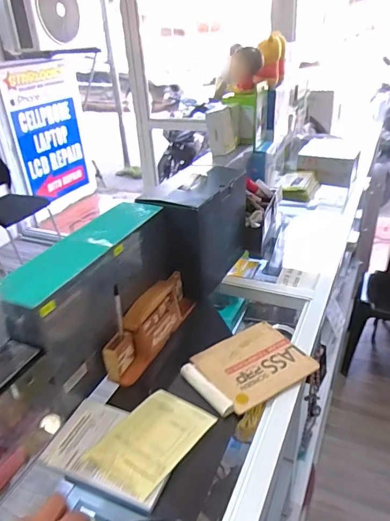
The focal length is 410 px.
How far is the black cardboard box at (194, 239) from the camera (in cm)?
85.7
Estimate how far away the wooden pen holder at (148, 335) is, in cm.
71.3
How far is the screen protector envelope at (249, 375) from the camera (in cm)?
65.6
